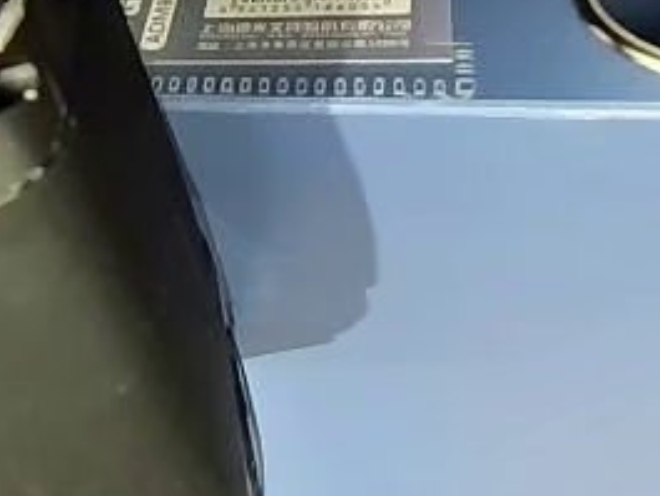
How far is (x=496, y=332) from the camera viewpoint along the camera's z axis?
0.11 metres

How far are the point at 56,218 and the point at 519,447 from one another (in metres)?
0.10

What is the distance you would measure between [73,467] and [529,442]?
8.1cm

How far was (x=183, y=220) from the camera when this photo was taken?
7.2 cm

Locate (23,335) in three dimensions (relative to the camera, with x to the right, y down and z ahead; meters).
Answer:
(-0.025, 0.007, 0.059)

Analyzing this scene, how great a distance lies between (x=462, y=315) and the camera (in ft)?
0.35

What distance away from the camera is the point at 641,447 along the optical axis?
0.436 feet

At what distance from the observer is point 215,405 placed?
7.8cm

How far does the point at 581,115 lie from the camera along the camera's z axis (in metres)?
0.08

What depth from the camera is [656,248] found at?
0.322ft

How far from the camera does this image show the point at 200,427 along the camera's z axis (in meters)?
0.08

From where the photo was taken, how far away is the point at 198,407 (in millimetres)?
75

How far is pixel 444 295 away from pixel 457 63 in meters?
0.03

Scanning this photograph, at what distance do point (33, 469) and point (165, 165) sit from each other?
0.03 m

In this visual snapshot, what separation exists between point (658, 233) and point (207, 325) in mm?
55

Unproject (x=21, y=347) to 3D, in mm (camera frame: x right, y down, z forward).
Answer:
(-25, 8, 60)

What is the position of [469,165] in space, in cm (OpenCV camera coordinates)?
(1.5, -0.9, 8.8)
